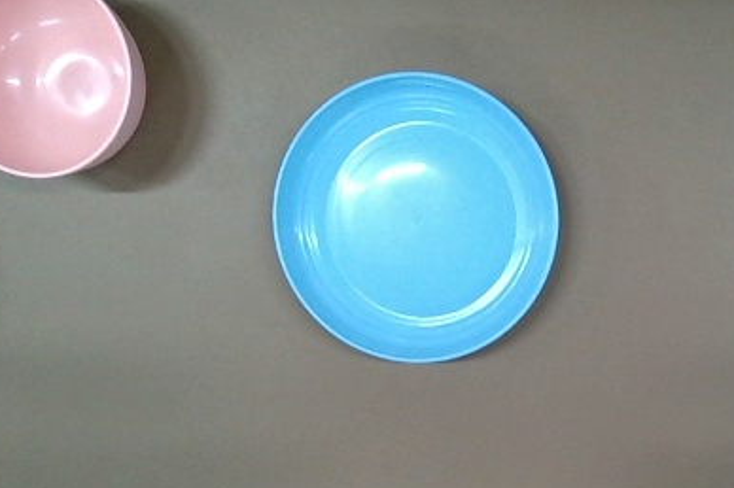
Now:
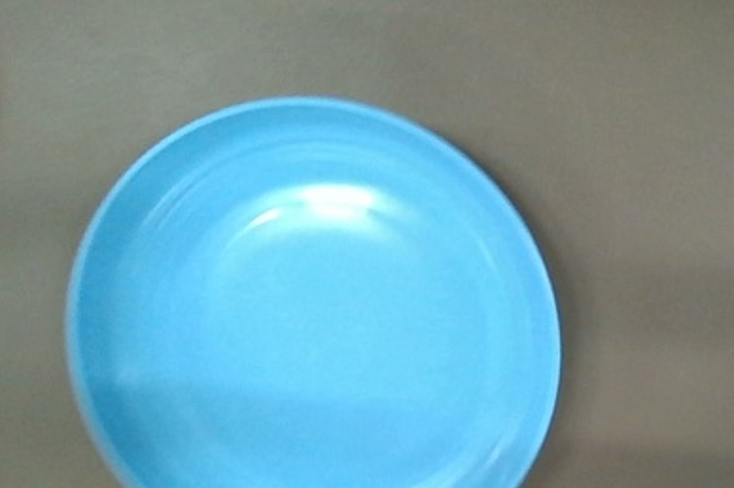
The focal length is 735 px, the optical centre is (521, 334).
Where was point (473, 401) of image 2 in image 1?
[510, 248]
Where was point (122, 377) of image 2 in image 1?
[300, 252]
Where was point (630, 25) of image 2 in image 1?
[580, 16]
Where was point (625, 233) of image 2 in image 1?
[591, 137]
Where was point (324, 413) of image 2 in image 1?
[420, 266]
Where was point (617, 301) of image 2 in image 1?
[591, 179]
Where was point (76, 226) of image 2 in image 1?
[267, 168]
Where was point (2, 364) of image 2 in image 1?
[225, 257]
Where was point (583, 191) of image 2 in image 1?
[563, 115]
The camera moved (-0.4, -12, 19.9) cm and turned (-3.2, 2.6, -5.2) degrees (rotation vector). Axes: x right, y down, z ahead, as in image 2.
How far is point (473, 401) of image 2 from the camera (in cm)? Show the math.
Same point in image 1: (510, 248)
Lens distortion: small
With the camera's turn undone = (510, 248) rotated by (3.2, -2.6, 5.2) degrees = (486, 204)
Disparity in y = 204 - 401 = -197 px
Pixels from centre = 204 - 334 = -130 px
Depth = (focal length * move down - pixels from centre * move ahead) / disparity = (735 * (-12) - (-130) * 19.9) / (-197) = (-8820 - (-2587)) / (-197) = -6233 / (-197) = 31.6 cm
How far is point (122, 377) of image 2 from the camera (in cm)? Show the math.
Same point in image 1: (300, 252)
Lens distortion: small
With the camera's turn undone = (300, 252) rotated by (3.2, -2.6, 5.2) degrees = (272, 187)
Disparity in y = 187 - 377 = -190 px
Pixels from centre = 187 - 334 = -147 px
Depth = (focal length * move down - pixels from centre * move ahead) / disparity = (735 * (-12) - (-147) * 19.9) / (-190) = (-8820 - (-2925.3)) / (-190) = -5894.7 / (-190) = 31.0 cm
